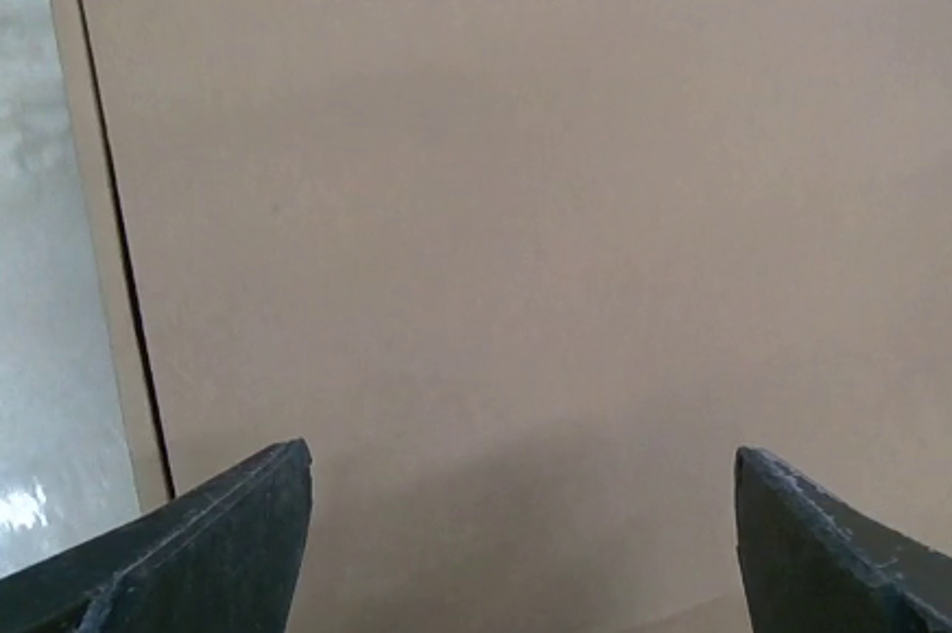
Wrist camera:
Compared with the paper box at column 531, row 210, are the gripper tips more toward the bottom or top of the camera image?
bottom

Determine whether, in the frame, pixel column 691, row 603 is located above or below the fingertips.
below

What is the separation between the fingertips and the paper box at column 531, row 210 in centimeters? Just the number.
7.7

